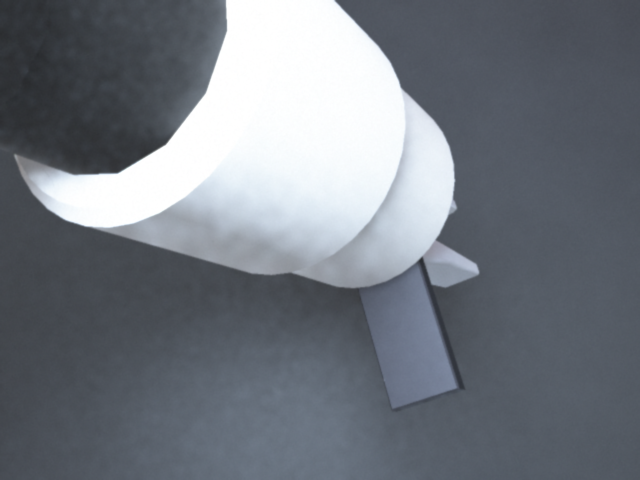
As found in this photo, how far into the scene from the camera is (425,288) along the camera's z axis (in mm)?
207

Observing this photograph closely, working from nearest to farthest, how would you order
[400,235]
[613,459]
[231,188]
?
[231,188]
[400,235]
[613,459]

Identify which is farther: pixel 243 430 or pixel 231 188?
pixel 243 430

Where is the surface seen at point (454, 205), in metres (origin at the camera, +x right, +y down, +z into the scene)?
(0.054, -0.014, 0.292)

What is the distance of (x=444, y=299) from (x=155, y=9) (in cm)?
33.9

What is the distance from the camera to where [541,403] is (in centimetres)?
41.0

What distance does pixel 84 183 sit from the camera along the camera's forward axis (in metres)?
0.131

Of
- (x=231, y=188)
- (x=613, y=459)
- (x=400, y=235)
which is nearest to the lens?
(x=231, y=188)

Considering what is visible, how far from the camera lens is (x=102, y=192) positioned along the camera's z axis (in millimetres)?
128

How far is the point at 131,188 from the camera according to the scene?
12.5cm

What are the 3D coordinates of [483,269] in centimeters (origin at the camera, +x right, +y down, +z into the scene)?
(9.7, 1.8, 42.9)

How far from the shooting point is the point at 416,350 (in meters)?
0.204

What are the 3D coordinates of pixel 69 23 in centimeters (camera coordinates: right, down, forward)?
(-3.4, -2.9, 9.7)

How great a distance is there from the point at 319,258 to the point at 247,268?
0.017m

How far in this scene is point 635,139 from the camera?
1.481ft

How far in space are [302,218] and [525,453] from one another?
307 millimetres

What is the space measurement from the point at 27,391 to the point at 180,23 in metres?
0.351

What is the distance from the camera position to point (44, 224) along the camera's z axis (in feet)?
1.423

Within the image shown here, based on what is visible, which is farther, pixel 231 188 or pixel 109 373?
pixel 109 373

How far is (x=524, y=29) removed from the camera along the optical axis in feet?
1.542

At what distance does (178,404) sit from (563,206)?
0.841 ft
